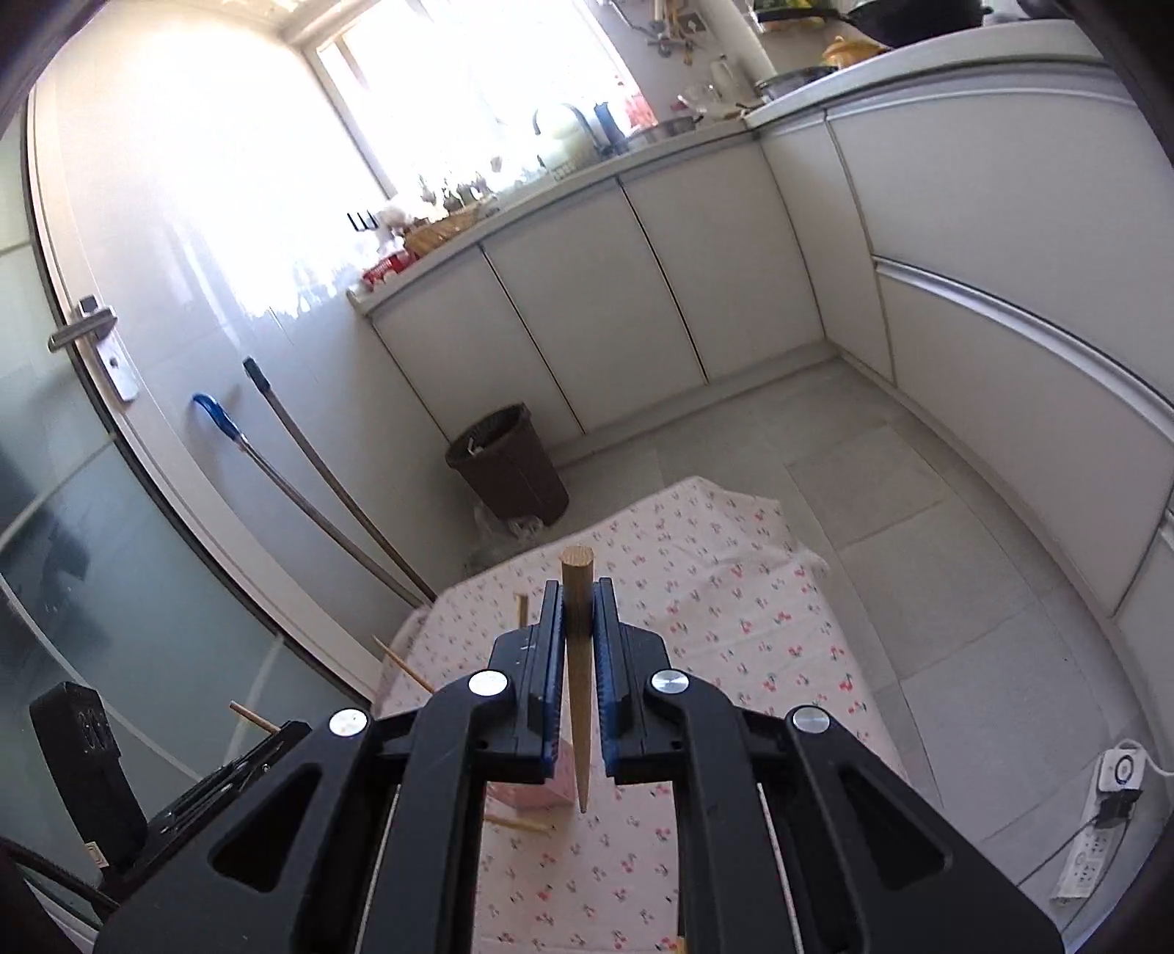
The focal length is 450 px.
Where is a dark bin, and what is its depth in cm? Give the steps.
Position in the image: (499, 455)
Edge pixels: (474, 490), (548, 456)
Apparent size = √((548 - 474)² + (490 - 456)²) = 81 px
True size ≈ 21.5 cm
Distance from the camera = focal length × true size / apparent size = 450 × 21.5 / 81 = 119.4 cm
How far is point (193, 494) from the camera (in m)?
0.439
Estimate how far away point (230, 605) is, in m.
0.457
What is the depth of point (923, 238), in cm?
49.7
